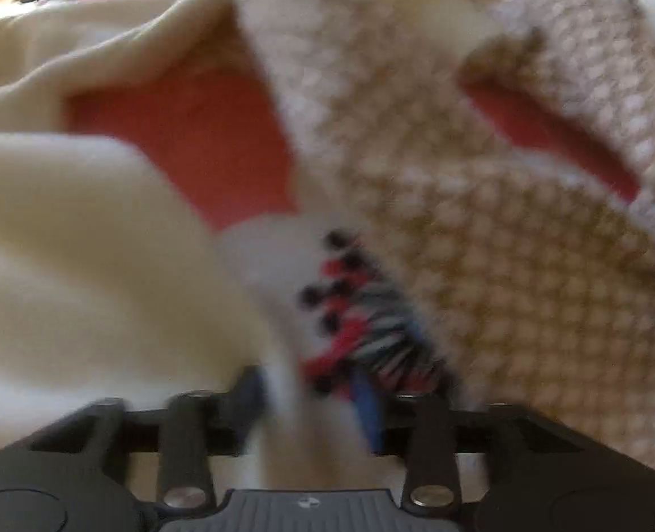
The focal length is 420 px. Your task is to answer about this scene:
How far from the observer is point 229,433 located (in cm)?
8.7

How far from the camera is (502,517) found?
50 mm

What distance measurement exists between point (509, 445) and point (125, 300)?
0.138 m

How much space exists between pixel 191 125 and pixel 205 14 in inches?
2.73

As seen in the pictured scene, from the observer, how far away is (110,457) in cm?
6.5

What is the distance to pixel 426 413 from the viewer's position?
0.091 metres

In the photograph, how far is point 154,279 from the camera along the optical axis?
0.149m

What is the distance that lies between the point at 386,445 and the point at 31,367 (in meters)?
0.142

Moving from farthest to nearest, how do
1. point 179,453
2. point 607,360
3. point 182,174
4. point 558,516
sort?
1. point 182,174
2. point 607,360
3. point 179,453
4. point 558,516

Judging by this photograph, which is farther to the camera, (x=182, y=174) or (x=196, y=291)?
(x=182, y=174)

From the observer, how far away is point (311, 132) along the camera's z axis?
144mm

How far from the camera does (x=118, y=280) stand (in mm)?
150

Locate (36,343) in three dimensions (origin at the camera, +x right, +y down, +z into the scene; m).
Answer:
(-0.118, 0.030, 0.140)

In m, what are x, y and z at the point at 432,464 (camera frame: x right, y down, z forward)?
(0.019, 0.035, 0.067)

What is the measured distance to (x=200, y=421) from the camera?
8.5 centimetres

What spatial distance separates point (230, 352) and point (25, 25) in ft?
1.171

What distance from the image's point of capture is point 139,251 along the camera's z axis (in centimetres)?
15.1

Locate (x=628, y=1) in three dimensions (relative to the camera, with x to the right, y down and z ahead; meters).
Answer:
(0.164, -0.145, 0.152)

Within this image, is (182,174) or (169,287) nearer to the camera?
(169,287)

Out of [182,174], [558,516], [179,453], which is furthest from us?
[182,174]

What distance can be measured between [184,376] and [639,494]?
0.137 metres

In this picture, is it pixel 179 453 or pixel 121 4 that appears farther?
pixel 121 4
